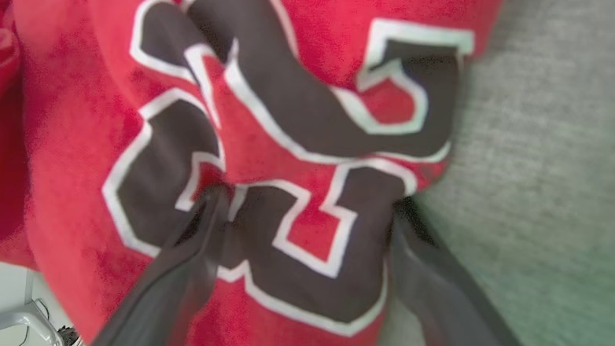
point <580, 62> camera range (millimetres)	61
camera range to point <605, 328> (millimetres)	65
depth of point <591, 219> (millimetres)	63
point <544, 111> distance from lens (millimetres)	66
lens-to-point <591, 258> distance (millimetres)	65
camera range to point <552, 57> (millimetres)	64
point <577, 68> depth value (millimetres)	61
